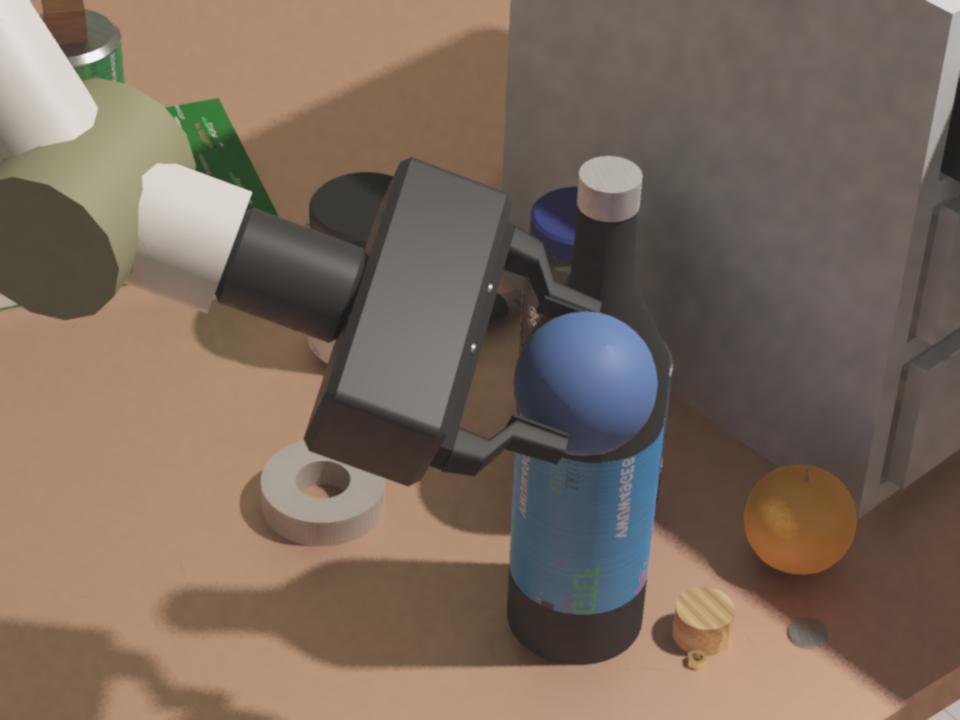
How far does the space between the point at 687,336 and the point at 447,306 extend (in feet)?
1.32

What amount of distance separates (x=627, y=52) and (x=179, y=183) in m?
0.40

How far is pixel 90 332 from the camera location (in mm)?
1466

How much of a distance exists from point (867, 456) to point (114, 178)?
52.0cm

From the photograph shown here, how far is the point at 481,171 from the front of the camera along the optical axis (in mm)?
1613

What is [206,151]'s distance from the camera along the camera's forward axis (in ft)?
5.18

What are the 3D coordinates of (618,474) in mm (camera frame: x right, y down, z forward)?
(70, 58, 1173)

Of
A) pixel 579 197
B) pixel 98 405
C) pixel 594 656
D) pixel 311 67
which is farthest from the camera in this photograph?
pixel 311 67

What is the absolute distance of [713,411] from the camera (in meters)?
1.41

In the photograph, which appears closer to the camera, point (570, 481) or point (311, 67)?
point (570, 481)

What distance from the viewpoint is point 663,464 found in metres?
1.39

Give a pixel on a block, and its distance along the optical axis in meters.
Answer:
[65,21], 1.441 meters

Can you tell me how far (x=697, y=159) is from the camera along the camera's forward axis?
1.32m

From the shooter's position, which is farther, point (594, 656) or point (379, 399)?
point (594, 656)

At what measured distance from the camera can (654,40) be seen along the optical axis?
4.288 feet

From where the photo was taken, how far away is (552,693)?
4.087 feet

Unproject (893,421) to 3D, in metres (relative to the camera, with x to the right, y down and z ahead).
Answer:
(0.239, 0.035, 1.335)

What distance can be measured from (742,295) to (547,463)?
0.742 ft
